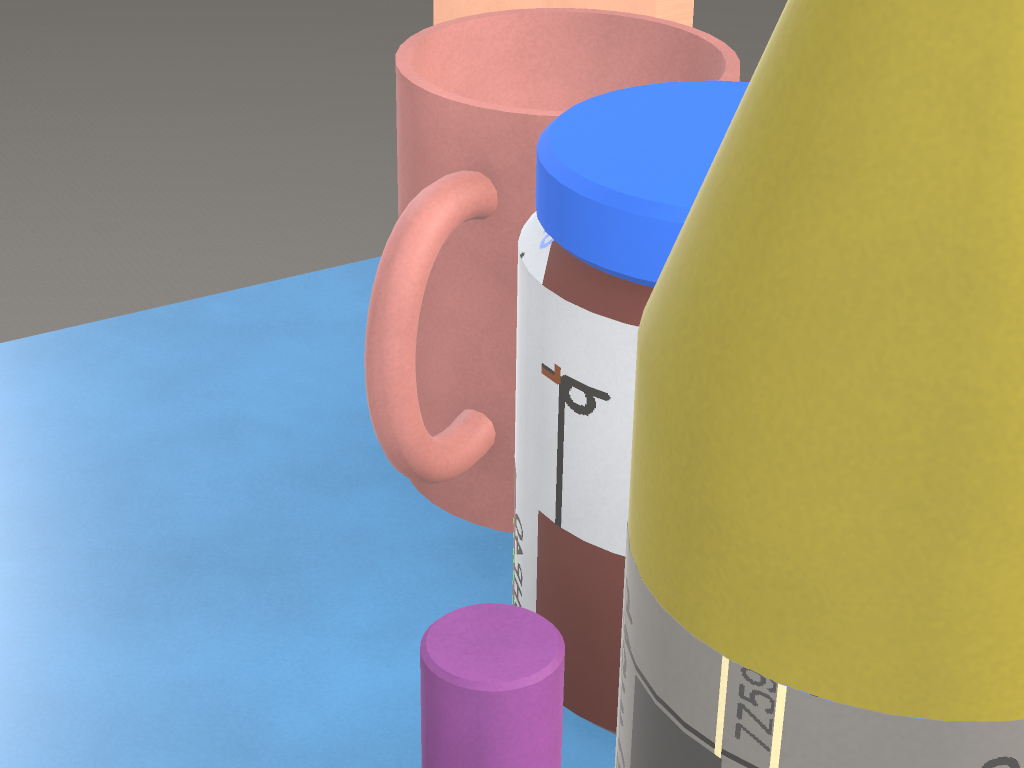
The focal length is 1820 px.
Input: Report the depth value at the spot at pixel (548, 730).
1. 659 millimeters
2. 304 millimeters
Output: 2
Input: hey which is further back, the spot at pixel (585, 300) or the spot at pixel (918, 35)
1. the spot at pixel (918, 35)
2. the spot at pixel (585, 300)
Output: 2
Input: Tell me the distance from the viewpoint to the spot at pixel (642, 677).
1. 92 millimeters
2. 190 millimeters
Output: 2
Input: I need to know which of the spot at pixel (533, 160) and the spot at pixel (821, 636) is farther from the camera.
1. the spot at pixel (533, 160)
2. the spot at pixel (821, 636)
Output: 1
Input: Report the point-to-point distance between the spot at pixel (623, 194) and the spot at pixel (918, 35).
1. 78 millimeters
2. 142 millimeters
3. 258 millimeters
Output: 2
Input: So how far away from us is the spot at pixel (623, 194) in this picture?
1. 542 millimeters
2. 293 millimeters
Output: 2
